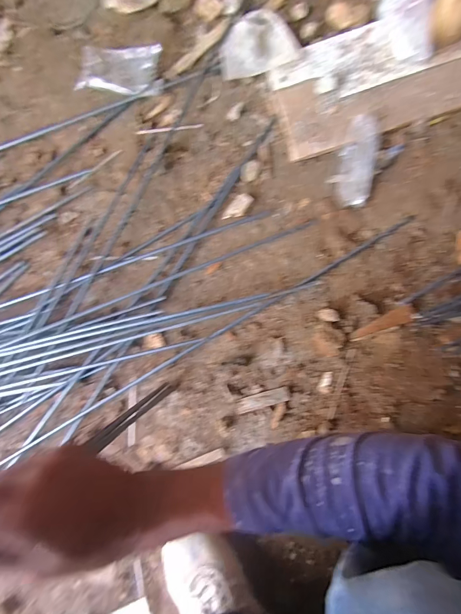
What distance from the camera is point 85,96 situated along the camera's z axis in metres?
0.531

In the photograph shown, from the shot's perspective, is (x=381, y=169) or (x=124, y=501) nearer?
(x=124, y=501)

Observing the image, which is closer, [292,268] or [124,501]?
[124,501]

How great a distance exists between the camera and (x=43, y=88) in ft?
1.781

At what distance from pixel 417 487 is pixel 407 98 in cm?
52.8

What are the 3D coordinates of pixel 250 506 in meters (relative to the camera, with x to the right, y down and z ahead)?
(0.015, 0.152, 0.233)

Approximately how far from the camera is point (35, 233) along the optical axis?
1.712 ft

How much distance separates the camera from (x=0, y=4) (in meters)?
0.543

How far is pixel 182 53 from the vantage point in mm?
503

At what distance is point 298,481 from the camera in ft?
0.756

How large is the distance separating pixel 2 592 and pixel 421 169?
0.942 meters

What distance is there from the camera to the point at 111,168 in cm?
52.4

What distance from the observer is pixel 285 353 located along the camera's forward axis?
0.482 meters

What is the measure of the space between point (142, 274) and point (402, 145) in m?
0.458

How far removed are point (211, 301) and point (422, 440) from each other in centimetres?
34.4

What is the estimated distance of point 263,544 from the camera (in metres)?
0.460

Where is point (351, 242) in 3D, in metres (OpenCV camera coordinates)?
(0.194, -0.104, 0.489)

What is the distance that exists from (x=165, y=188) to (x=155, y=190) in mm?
18

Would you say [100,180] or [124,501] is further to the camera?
[100,180]

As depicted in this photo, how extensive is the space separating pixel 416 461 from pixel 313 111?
49.1 cm

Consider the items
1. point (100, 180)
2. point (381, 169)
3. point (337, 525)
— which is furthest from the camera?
point (100, 180)

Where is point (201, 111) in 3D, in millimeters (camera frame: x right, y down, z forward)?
(-49, -324, 504)

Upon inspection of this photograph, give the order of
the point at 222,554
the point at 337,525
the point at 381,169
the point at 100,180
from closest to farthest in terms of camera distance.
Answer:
1. the point at 337,525
2. the point at 222,554
3. the point at 381,169
4. the point at 100,180
